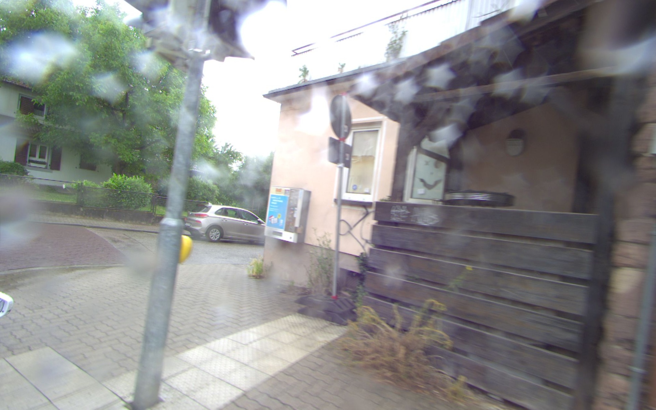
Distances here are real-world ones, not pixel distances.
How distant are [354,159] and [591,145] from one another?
336 centimetres

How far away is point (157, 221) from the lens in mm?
15162

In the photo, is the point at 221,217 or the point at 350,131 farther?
the point at 221,217

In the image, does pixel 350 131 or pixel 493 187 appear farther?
pixel 350 131

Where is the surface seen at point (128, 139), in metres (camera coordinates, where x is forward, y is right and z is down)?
(18.83, -11.24, -4.02)

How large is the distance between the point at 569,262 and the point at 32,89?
2426 centimetres

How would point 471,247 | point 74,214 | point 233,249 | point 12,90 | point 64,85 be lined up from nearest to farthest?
1. point 471,247
2. point 233,249
3. point 74,214
4. point 64,85
5. point 12,90

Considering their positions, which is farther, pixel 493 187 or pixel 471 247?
pixel 493 187

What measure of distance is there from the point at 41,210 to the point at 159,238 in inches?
189

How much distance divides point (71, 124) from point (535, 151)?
23392 mm

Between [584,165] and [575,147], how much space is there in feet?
1.01

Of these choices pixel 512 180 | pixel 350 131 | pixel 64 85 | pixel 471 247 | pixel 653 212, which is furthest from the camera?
pixel 64 85

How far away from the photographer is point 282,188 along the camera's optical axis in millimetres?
7331

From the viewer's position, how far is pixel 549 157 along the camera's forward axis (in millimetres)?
4060

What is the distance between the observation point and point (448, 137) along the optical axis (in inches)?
172

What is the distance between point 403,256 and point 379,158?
2717 mm

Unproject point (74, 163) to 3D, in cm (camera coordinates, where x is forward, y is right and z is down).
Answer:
(2217, -1679, -320)

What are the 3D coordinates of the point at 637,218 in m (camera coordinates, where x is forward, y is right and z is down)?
(2.26, 2.07, 0.03)

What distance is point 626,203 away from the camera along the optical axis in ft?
8.00

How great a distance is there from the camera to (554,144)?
406cm

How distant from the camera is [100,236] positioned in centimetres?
1031

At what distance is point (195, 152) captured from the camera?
21.5m

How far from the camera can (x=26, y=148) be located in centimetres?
1999
